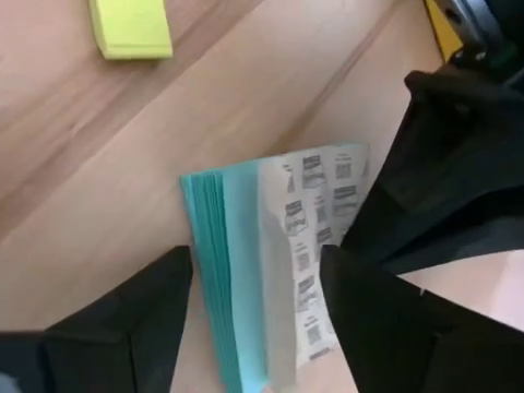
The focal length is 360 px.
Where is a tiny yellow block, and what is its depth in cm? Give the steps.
Position in the image: (129, 21)
Edges: (94, 30), (168, 30)
Size in the image = 168 - 94 = 74 px
Actual size ≈ 2.0 cm
Distance from the camera = focal length · actual size / size in the image = 360 · 2.0 / 74 = 9.7 cm
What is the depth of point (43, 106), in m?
0.09
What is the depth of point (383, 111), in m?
0.17
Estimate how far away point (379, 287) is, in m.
0.08
